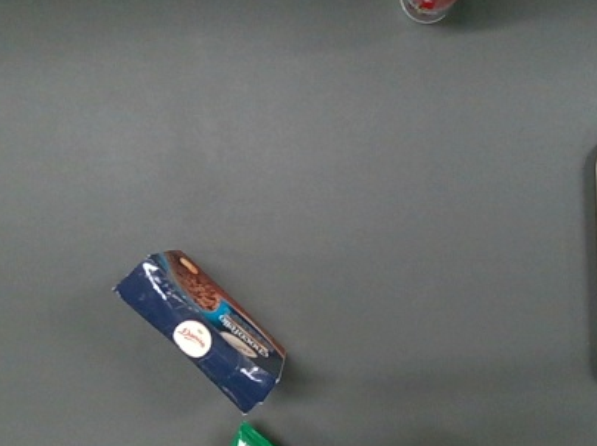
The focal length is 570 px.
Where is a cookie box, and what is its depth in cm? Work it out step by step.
Location: (198, 330)
Edges: (140, 263), (272, 388)
Apparent size = sqrt((272 - 140)^2 + (388 - 263)^2) = 182 px
Real size ≈ 15.4 cm
Distance from the camera = focal length * real size / apparent size = 570 * 15.4 / 182 = 48.2 cm
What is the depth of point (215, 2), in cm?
49.7
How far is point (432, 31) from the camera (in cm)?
50.0
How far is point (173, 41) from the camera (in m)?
0.502
